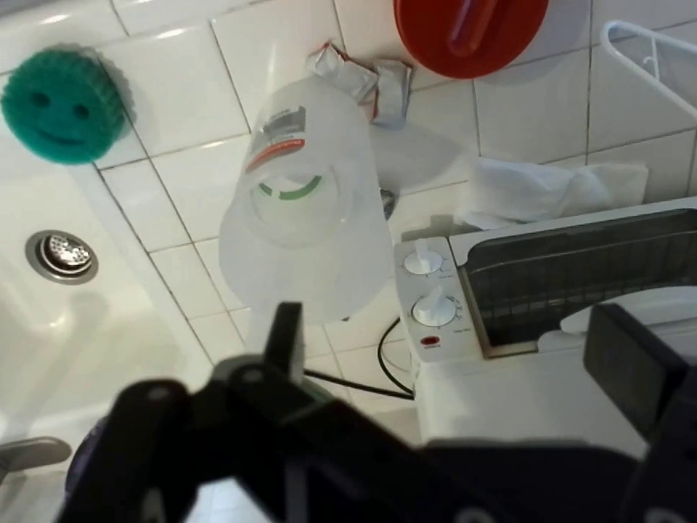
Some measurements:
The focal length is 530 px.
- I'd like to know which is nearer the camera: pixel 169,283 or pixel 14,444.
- Pixel 169,283.
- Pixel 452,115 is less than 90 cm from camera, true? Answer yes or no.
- Yes.
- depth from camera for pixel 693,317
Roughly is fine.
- ~44 cm.
